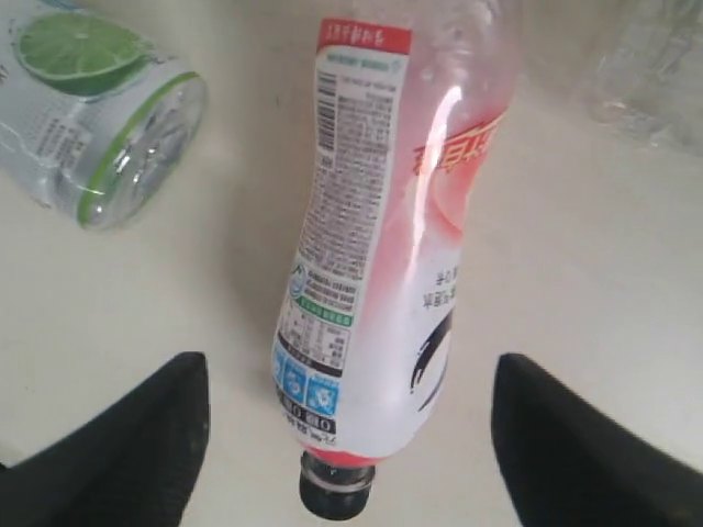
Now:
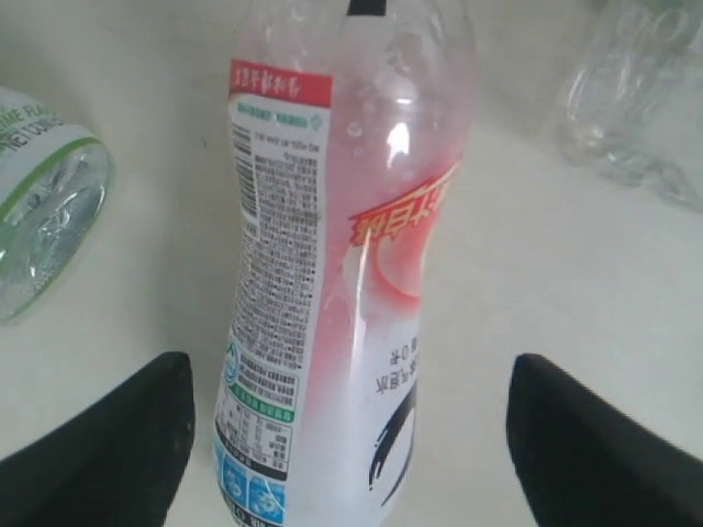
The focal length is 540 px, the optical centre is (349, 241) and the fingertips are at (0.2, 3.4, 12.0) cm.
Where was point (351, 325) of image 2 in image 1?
[406, 246]
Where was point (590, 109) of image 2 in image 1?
[616, 74]
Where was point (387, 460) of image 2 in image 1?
[426, 369]
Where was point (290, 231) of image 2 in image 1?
[363, 160]
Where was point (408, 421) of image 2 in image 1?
[445, 340]
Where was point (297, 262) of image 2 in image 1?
[365, 188]
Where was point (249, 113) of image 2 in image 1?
[338, 61]
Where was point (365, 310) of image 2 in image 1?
[419, 233]
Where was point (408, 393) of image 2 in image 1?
[447, 314]
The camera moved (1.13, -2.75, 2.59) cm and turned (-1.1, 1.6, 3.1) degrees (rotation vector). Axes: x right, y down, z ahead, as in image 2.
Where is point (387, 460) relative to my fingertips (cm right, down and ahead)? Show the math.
Match in image 1: (426, 369)
Lens distortion: small
Corrected for the turn = (426, 369) rotated by (1.1, -1.6, -3.1) degrees = (417, 354)
Parallax in y = 354 - 460 = -106 px
Pixels from centre = 354 - 241 = 113 px
Depth = (focal length * move down - pixels from centre * move ahead) / parallax = (540 * (-2.75) - 113 * 2.59) / (-106) = (-1485 - 292.67) / (-106) = -1777.67 / (-106) = 16.8 cm
Right of the camera = (x - centre x) * depth / focal length = (387 - 349) * 16.8 / 540 = 1.2 cm
Down from the camera = (y - centre y) * depth / focal length = (460 - 241) * 16.8 / 540 = 6.8 cm
From the fingertips = (right, down, depth) - fingertips = (1.2, 6.8, 16.8) - (0.2, 3.4, 12.0) = (1.0, 3.4, 4.8) cm
If I closed now, would that point be between the fingertips? no
